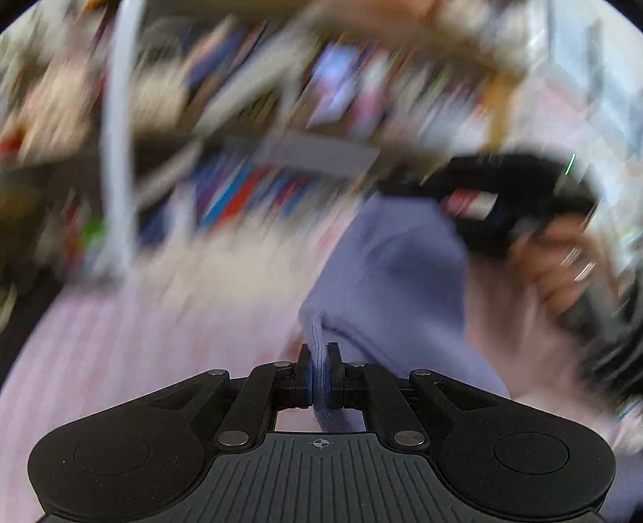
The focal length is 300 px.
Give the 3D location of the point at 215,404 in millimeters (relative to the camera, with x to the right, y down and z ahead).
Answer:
(-30, 36, 76)

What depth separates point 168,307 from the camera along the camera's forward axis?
476 millimetres

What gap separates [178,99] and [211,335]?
409 mm

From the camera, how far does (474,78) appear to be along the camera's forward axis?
0.578 meters

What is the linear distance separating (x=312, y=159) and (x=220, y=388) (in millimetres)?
530

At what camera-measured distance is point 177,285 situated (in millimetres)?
490

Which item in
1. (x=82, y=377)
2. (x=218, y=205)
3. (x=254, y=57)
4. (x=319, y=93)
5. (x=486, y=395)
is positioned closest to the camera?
(x=486, y=395)

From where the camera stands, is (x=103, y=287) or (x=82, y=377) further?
(x=103, y=287)

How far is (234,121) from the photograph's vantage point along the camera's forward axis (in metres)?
0.483

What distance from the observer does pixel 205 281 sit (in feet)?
1.676

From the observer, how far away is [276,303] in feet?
1.772

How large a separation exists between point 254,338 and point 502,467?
44.1 centimetres

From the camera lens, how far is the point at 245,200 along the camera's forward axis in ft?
1.932

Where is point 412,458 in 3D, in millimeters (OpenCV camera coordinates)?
(19, 37, 52)

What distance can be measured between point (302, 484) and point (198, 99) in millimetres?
602

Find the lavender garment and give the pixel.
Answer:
(386, 274)

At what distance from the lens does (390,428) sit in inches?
2.47

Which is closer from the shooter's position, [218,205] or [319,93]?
[319,93]
